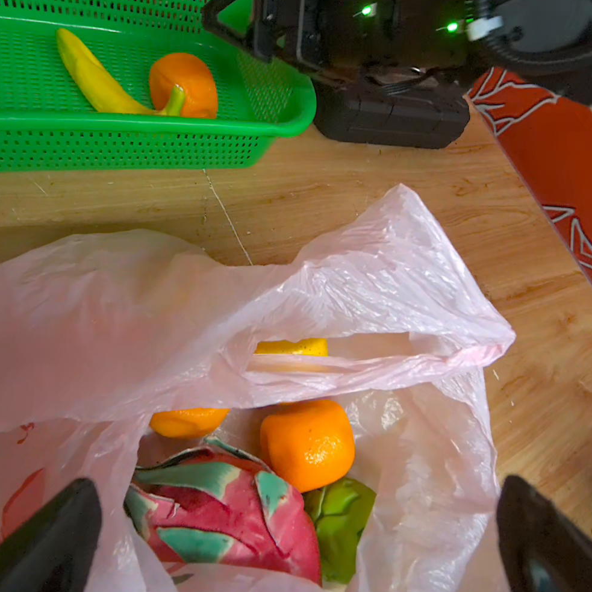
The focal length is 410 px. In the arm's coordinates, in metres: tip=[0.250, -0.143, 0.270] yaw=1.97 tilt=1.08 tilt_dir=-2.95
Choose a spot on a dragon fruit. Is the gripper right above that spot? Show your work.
Dragon fruit: at (211, 510)
Going straight down, the gripper lands at: (181, 532)
Offset right in the image: about 0.016 m
Offset up in the image: about 0.010 m
Image right, in the arm's axes = (cos(yaw), sin(yaw)) = (cos(1.97), sin(1.97)) = (-0.389, 0.921)
Image up, in the arm's axes = (-sin(yaw), cos(yaw)) = (-0.921, -0.389)
Move = offset right * image right + offset up * image up = 0.016 * (-0.389, 0.921) + 0.010 * (-0.921, -0.389) = (-0.015, 0.011) m
Target = tip + move = (0.250, -0.143) + (-0.015, 0.011) = (0.235, -0.132) m
Distance to move = sqrt((-0.015)^2 + 0.011^2) = 0.019 m
Lined up (within 0.02 m)? 0.019 < 0.02, so yes
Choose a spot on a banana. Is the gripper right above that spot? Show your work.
Banana: at (103, 91)
Going straight down, the gripper lands at: (181, 532)
Offset right in the image: about -0.125 m
Offset up in the image: about 0.360 m
Image right, in the arm's axes = (cos(yaw), sin(yaw)) = (cos(1.97), sin(1.97)) = (-0.389, 0.921)
Image up, in the arm's axes = (-sin(yaw), cos(yaw)) = (-0.921, -0.389)
Move = offset right * image right + offset up * image up = -0.125 * (-0.389, 0.921) + 0.360 * (-0.921, -0.389) = (-0.283, -0.255) m
Target = tip + move = (0.250, -0.143) + (-0.283, -0.255) = (-0.033, -0.398) m
Distance to move = sqrt((-0.283)^2 + (-0.255)^2) = 0.381 m
Lined up (within 0.02 m)? 0.381 >= 0.02, so no
